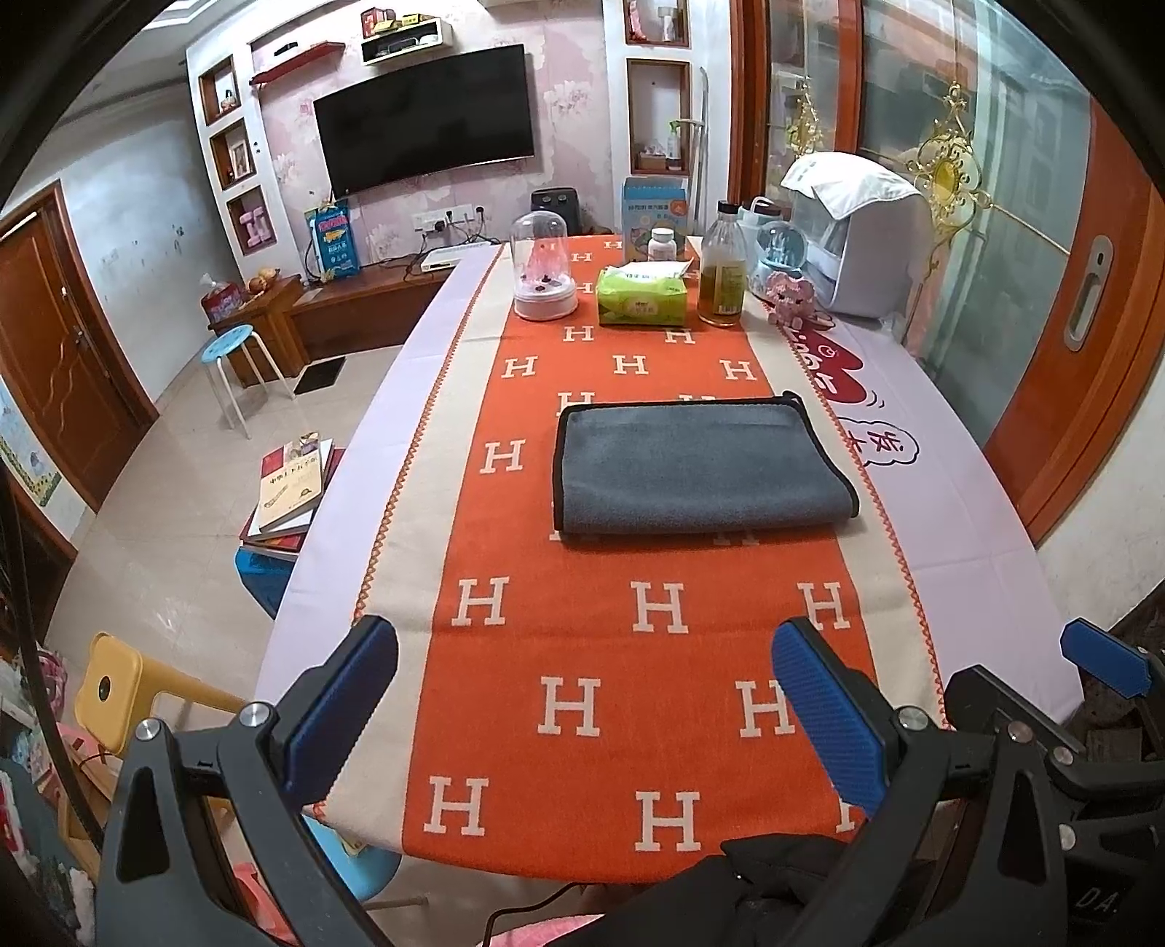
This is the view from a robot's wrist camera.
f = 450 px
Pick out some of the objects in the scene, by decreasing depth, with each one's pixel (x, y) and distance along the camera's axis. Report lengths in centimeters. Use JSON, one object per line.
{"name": "white appliance", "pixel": [445, 258], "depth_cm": 193.8}
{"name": "blue stool", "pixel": [234, 339], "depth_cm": 157.2}
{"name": "book", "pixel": [291, 483], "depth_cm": 73.6}
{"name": "blue stool", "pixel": [266, 578], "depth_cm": 72.9}
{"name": "white plastic jar", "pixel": [661, 247], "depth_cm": 71.1}
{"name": "book", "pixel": [284, 545], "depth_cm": 68.0}
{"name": "clear dome container", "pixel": [545, 288], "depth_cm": 66.4}
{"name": "green tissue box", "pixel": [623, 298], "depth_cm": 62.1}
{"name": "glass bottle", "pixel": [722, 280], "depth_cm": 59.0}
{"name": "white appliance", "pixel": [868, 231], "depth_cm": 53.8}
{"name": "gray folded towel", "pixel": [701, 466], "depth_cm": 44.2}
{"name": "orange table runner", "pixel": [604, 709], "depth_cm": 30.5}

